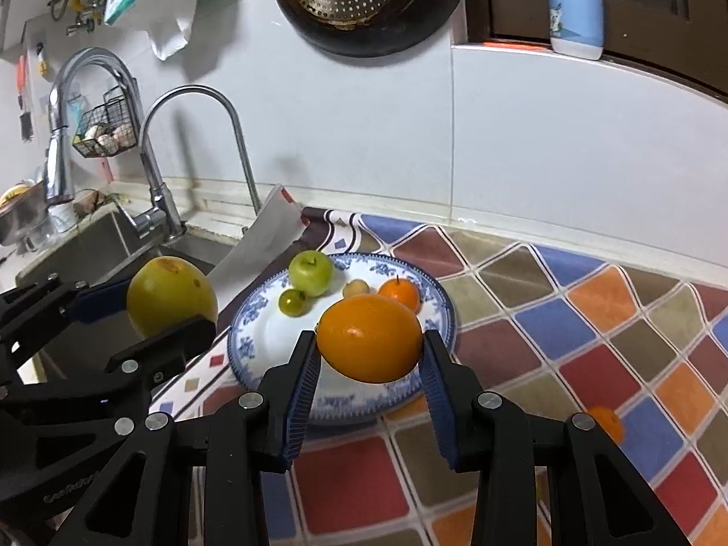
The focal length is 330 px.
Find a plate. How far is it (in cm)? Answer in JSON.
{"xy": [263, 336], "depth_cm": 30.1}
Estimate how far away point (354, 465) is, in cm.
19.6
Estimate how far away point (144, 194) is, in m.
0.70
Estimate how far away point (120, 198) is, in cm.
76.7
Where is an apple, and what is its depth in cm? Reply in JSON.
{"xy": [310, 270], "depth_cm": 32.8}
